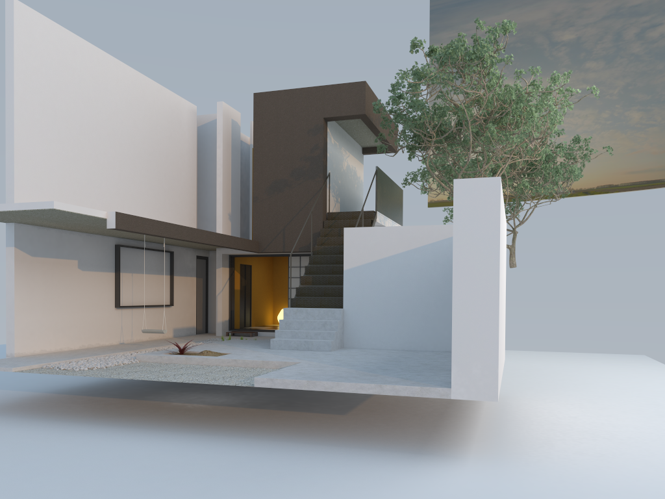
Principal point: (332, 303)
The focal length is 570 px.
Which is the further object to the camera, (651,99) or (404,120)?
(651,99)

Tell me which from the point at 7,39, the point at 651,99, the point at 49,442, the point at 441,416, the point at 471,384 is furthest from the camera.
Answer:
the point at 651,99

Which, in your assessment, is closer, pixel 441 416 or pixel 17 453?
pixel 17 453

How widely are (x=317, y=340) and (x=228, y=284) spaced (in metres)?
5.08

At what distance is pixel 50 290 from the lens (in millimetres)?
10054

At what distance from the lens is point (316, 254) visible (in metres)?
12.4

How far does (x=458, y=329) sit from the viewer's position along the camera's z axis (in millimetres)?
6145

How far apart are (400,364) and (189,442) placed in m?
3.12

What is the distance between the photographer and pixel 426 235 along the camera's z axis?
33.6 feet

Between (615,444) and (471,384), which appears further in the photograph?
(615,444)

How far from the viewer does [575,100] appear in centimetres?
2164

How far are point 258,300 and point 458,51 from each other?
29.8ft

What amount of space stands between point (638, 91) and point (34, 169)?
19744 mm

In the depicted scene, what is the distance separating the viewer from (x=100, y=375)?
25.2 feet

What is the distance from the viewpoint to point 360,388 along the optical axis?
648cm

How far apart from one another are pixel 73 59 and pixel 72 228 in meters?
3.18

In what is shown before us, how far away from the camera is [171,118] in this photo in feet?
44.2

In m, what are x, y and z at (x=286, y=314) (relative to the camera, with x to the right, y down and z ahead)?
(-0.88, 0.21, 10.91)

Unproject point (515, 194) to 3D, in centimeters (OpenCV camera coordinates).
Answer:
(572, -341, 1793)

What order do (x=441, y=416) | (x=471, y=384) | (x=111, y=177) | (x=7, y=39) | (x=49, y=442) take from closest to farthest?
(x=471, y=384) < (x=49, y=442) < (x=441, y=416) < (x=7, y=39) < (x=111, y=177)

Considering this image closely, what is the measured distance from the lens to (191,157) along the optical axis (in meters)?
14.4

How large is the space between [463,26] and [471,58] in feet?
54.4

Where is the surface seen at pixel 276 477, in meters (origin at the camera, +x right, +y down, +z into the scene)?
(-0.53, 1.67, 5.49)
